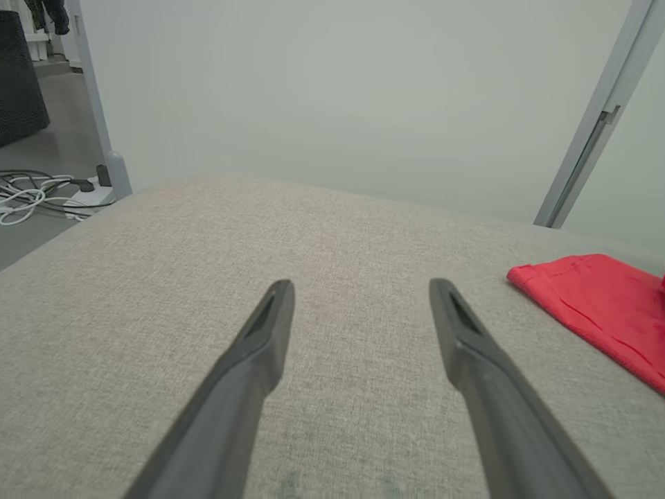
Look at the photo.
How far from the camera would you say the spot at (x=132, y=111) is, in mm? 775
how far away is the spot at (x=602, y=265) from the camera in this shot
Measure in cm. 29.7
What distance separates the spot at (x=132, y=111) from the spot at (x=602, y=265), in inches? 34.9
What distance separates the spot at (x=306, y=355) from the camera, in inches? 8.4
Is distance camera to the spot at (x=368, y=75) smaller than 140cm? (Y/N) Y
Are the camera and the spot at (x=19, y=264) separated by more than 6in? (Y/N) Y
